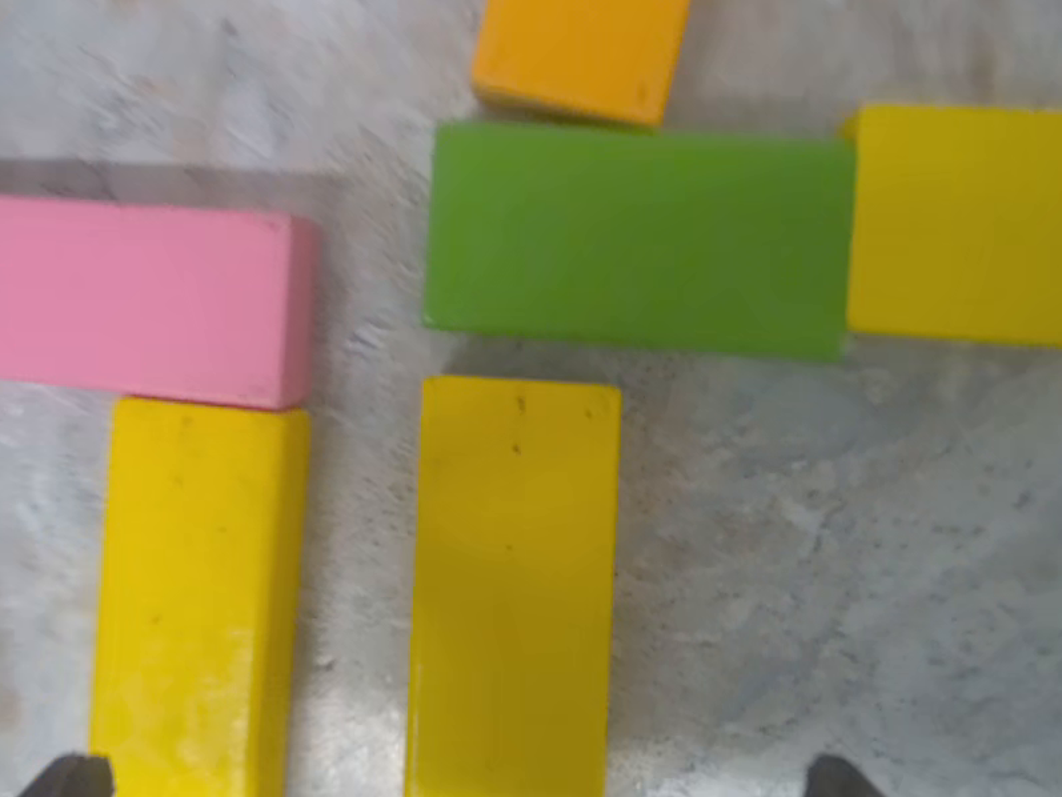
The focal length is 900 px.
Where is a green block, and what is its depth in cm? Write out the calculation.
Location: (673, 243)
Opposite edges: (429, 229), (848, 251)
Apparent span = √((848 − 429)² + (251 − 229)²) = 420 px
Physical span ≈ 6.0 cm
Depth = focal length × physical span / apparent span = 900 × 6.0 / 420 = 12.9 cm
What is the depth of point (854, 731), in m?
0.137
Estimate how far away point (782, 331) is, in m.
0.127
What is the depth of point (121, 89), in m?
0.162
